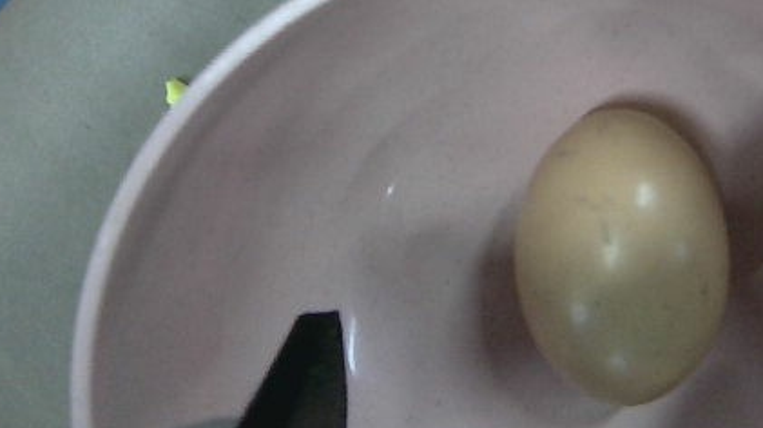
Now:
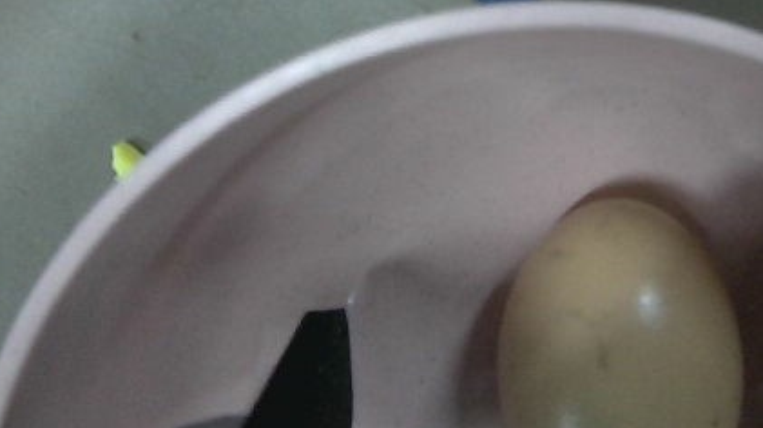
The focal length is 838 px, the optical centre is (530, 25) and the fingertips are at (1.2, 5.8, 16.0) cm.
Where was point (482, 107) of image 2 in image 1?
[494, 33]
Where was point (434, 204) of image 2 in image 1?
[452, 123]
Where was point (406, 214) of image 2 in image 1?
[428, 133]
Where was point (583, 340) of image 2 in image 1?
[588, 220]
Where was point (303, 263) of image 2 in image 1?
[339, 179]
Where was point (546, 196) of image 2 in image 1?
[552, 115]
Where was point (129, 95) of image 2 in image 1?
[178, 37]
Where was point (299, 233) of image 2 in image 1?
[335, 150]
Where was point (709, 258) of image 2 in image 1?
[702, 161]
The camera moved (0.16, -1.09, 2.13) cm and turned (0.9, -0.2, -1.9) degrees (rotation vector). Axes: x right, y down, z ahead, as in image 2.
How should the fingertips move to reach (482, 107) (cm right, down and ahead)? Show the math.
Match in image 1: (494, 33)
Lens distortion: small
Corrected for the turn = (494, 33) rotated by (-0.9, 0.2, 1.9) degrees = (496, 45)
Shift in y = 45 - 107 = -62 px
Pixels from centre = 45 - 25 = 20 px
Depth = (focal length * move down - pixels from centre * move ahead) / shift = (838 * (-1.09) - 20 * 2.13) / (-62) = (-913.42 - 42.6) / (-62) = -956.02 / (-62) = 15.4 cm
Right of the camera = (x - centre x) * depth / focal length = (482 - 530) * 15.4 / 838 = -0.9 cm
Down from the camera = (y - centre y) * depth / focal length = (107 - 25) * 15.4 / 838 = 1.5 cm
Offset = (right, down, depth) - fingertips = (-0.9, 1.5, 15.4) - (1.2, 5.8, 16.0) = (-2.1, -4.3, -0.6) cm
Would closing now pinch that exact spot? no
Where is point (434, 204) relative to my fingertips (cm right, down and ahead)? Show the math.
Match in image 1: (452, 123)
Lens distortion: small
Corrected for the turn = (452, 123) rotated by (-0.9, 0.2, 1.9) degrees = (451, 134)
Shift in y = 134 - 204 = -70 px
Pixels from centre = 134 - 25 = 109 px
Depth = (focal length * move down - pixels from centre * move ahead) / shift = (838 * (-1.09) - 109 * 2.13) / (-70) = (-913.42 - 232.17) / (-70) = -1145.59 / (-70) = 16.4 cm
Right of the camera = (x - centre x) * depth / focal length = (434 - 530) * 16.4 / 838 = -1.9 cm
Down from the camera = (y - centre y) * depth / focal length = (204 - 25) * 16.4 / 838 = 3.5 cm
Offset = (right, down, depth) - fingertips = (-1.9, 3.5, 16.4) - (1.2, 5.8, 16.0) = (-3.1, -2.3, 0.4) cm
Would closing now pinch that exact spot? no
